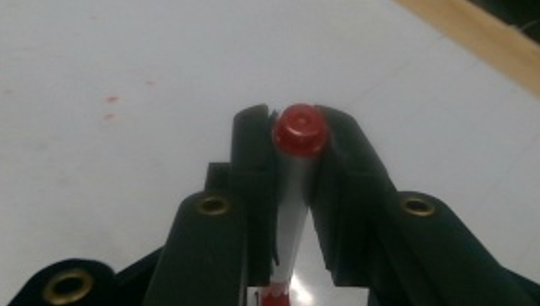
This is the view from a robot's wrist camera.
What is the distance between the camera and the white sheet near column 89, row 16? About 25.7cm from the camera.
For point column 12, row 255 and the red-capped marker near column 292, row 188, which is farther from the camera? That's point column 12, row 255.
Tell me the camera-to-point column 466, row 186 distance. 23.5cm from the camera.
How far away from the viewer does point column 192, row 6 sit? I'd say 28.0cm.
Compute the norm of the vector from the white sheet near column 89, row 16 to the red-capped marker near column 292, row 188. Just about 22.2cm.
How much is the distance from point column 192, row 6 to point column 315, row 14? Around 8.9cm.
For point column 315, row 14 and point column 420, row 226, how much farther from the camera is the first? Point column 315, row 14 sits 23.1cm further back.
